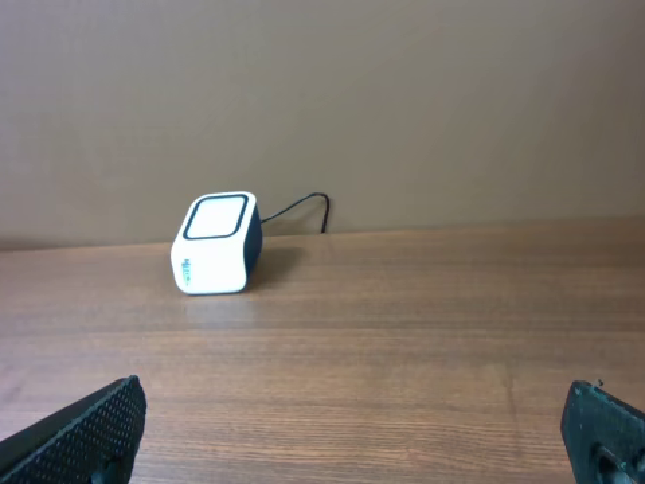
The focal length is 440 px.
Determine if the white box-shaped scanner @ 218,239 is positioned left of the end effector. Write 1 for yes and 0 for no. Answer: 1
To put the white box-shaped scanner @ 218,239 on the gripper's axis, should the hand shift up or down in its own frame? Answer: down
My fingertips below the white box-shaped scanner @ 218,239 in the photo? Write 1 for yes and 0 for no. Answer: 1
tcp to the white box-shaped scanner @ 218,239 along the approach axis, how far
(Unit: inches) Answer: 15.2
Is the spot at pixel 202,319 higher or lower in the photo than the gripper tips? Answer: higher
